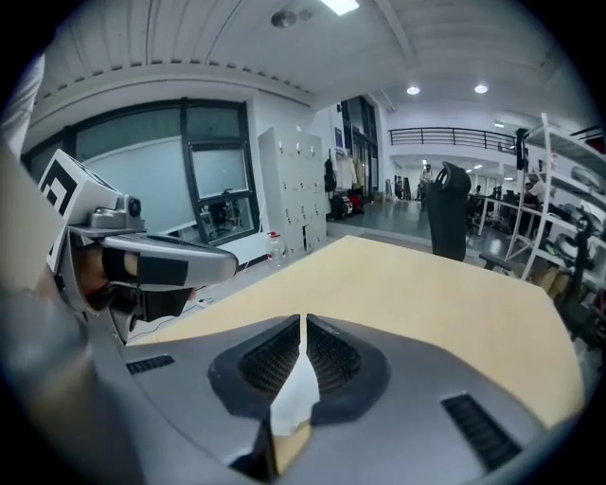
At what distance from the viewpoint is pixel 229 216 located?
2013 mm

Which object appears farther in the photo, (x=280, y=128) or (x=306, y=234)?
(x=306, y=234)

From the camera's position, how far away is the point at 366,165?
4434 millimetres

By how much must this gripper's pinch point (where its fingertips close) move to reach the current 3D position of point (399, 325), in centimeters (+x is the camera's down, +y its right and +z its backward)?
(12.0, 21.4, -14.2)

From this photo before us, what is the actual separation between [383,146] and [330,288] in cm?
662.4

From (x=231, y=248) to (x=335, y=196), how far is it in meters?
2.189

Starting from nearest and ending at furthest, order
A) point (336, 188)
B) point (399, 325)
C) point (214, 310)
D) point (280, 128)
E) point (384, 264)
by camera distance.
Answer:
1. point (399, 325)
2. point (214, 310)
3. point (384, 264)
4. point (280, 128)
5. point (336, 188)

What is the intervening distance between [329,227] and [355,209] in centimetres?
93.7

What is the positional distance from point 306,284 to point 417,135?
21.766ft

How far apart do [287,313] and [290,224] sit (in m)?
1.602

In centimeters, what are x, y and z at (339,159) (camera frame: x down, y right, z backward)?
(-169.8, 74.2, -256.4)

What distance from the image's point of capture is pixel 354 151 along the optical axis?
12.429 ft

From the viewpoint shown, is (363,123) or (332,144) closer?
(332,144)

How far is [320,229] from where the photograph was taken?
7.594ft

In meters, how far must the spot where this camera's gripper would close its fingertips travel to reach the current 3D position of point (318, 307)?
0.247

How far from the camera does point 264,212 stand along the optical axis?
2099 mm

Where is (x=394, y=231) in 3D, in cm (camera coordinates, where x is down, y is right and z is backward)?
(-21.6, 150.7, -210.6)

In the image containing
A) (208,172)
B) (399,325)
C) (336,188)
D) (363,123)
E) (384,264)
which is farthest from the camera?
(363,123)

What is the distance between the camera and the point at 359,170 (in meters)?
2.790

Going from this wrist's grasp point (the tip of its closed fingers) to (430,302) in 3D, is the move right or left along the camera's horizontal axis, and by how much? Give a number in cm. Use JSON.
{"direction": "right", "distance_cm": 33.8}

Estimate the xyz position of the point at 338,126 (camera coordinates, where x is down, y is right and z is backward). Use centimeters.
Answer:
(-271.3, 83.1, -268.5)

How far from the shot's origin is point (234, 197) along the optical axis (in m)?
1.918

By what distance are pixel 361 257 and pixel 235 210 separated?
6.749 ft

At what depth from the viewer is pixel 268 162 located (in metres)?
1.632

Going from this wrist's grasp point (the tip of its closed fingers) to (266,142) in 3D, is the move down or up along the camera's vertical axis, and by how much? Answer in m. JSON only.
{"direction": "up", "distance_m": 1.318}

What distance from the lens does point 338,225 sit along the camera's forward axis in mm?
2711

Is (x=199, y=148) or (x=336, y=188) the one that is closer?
(x=199, y=148)
